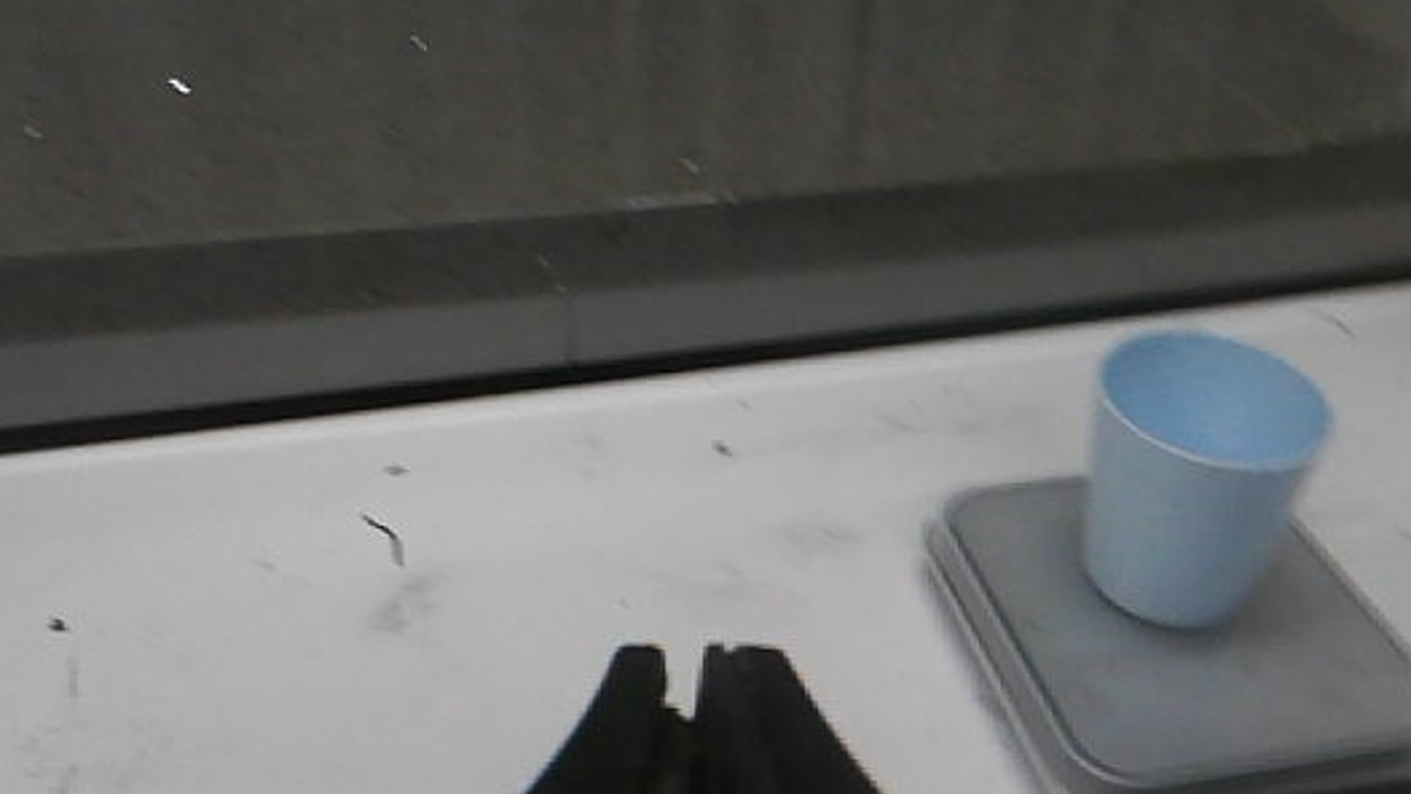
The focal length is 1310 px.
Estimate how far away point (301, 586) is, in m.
0.53
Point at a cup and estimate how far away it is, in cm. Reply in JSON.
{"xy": [1208, 427], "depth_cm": 47.3}
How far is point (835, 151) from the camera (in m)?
0.62
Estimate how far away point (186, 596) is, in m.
0.52
